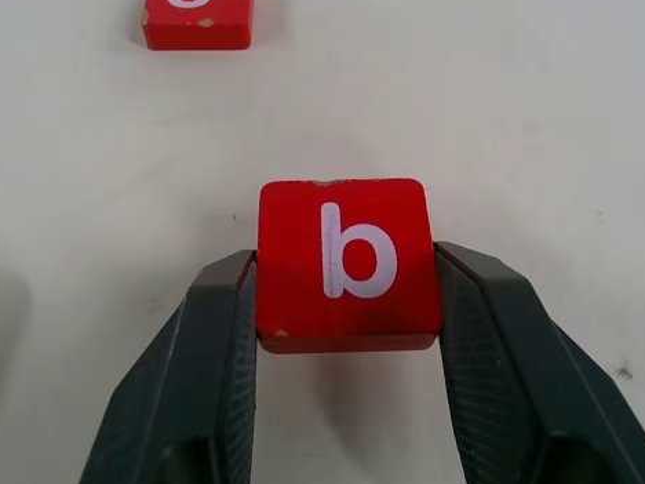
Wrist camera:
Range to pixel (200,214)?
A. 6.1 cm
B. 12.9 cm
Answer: B
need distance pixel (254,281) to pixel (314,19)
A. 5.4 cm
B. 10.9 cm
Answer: B
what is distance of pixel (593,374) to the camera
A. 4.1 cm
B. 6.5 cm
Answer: B
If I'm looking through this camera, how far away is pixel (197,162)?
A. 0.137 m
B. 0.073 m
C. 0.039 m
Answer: A
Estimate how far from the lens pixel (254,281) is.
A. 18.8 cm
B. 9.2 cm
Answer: B
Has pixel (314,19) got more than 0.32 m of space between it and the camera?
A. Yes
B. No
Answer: B
